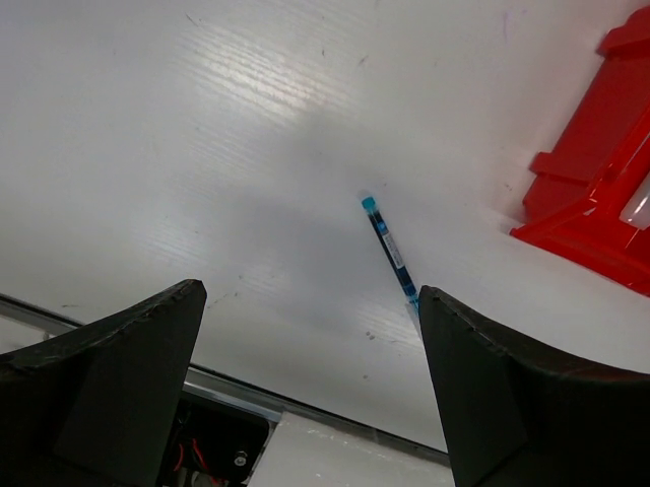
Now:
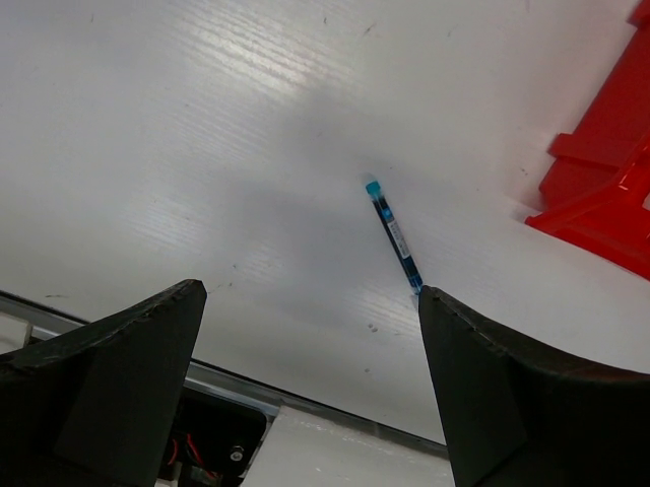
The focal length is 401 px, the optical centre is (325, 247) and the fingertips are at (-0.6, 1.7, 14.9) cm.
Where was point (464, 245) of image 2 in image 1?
[454, 255]
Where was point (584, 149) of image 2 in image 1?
[561, 166]
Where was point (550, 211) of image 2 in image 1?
[532, 223]
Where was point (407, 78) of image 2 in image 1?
[399, 103]
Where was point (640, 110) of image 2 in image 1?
[607, 131]
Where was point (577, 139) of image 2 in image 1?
[555, 157]
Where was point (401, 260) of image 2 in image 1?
[395, 270]
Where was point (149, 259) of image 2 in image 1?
[160, 270]
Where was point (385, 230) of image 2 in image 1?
[380, 242]
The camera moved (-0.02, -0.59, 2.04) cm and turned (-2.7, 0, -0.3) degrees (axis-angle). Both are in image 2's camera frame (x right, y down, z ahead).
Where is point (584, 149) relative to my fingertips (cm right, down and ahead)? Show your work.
In image 1: (561, 166)
Lens distortion: small
With the camera's turn undone = (561, 166) rotated by (2.7, 0, 0.3) degrees = (564, 147)
Disparity in x = 564 − 584 = -20 px
Pixels from centre = 564 − 325 = 239 px
Depth = (focal length × move right − pixels from centre × move ahead) ÷ disparity = (401 × (-0.02) − 239 × 2.04) ÷ (-20) = (-8.02 − 487.56) ÷ (-20) = -495.58 ÷ (-20) = 24.8 cm
Right of the camera ≈ 16.3 cm
Down from the camera ≈ -6.1 cm
From the fingertips = (right, down, depth) − fingertips = (16.3, -6.1, 24.8) − (-0.6, 1.7, 14.9) = (16.9, -7.8, 9.9) cm
If I closed now, would that point be between the fingertips? no
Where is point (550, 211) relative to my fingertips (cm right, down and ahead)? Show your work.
In image 1: (532, 223)
Lens distortion: small
With the camera's turn undone = (532, 223) rotated by (2.7, 0, 0.3) degrees = (533, 205)
Disparity in x = 533 − 550 = -17 px
Pixels from centre = 533 − 325 = 208 px
Depth = (focal length × move right − pixels from centre × move ahead) ÷ disparity = (401 × (-0.02) − 208 × 2.04) ÷ (-17) = (-8.02 − 424.32) ÷ (-17) = -432.34 ÷ (-17) = 25.4 cm
Right of the camera ≈ 14.5 cm
Down from the camera ≈ -2.3 cm
From the fingertips = (right, down, depth) − fingertips = (14.5, -2.3, 25.4) − (-0.6, 1.7, 14.9) = (15.1, -4.0, 10.5) cm
If I closed now, would that point be between the fingertips? no
